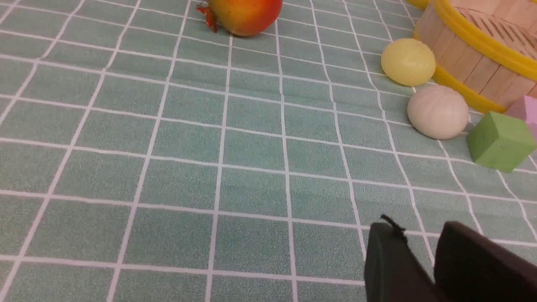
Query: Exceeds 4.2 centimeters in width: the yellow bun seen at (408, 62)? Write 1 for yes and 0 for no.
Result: 1
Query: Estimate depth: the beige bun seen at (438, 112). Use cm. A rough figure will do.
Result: around 32 centimeters
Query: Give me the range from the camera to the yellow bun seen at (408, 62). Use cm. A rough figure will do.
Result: around 37 centimeters
